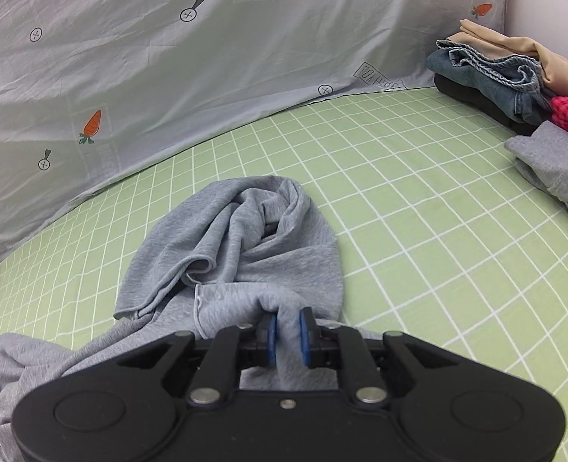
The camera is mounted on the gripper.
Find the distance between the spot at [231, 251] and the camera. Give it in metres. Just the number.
0.218

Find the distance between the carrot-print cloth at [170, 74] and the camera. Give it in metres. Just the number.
0.424

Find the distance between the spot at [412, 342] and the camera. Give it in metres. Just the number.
0.079

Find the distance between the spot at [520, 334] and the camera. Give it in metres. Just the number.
0.158

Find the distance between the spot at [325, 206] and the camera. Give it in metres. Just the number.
0.307

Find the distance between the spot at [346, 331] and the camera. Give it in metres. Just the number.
0.094

